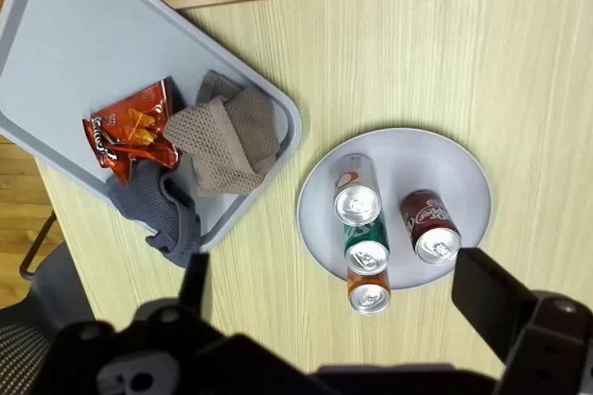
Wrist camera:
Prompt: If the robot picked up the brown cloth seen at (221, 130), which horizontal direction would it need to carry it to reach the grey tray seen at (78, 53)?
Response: left

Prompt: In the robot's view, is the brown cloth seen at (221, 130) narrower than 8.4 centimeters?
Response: no

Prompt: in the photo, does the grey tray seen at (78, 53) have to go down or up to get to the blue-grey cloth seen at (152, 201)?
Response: down

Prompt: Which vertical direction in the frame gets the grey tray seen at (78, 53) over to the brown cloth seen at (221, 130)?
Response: down

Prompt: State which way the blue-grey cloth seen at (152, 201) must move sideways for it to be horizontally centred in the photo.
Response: right

